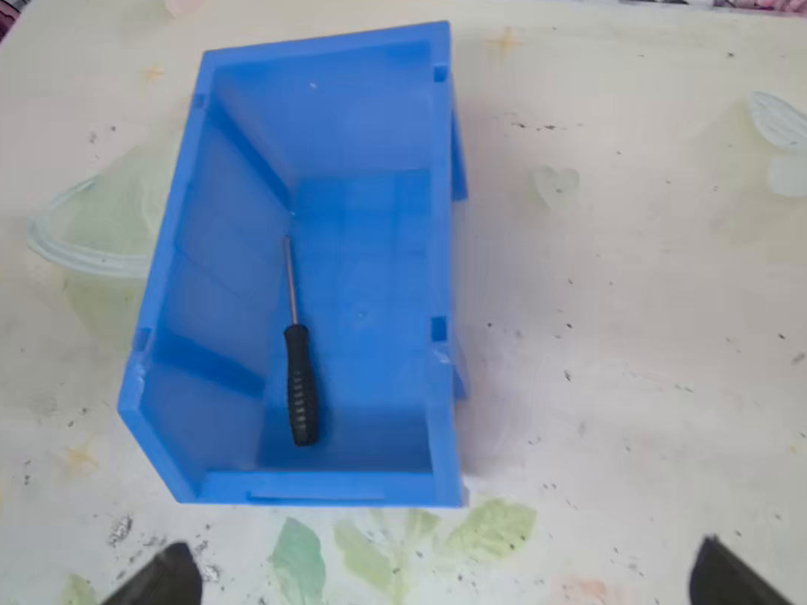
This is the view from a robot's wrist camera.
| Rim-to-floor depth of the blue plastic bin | 110 millimetres |
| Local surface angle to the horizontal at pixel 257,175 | 88 degrees |
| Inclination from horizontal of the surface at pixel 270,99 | 86 degrees |
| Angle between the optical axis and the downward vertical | 24 degrees |
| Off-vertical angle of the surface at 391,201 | 90 degrees |
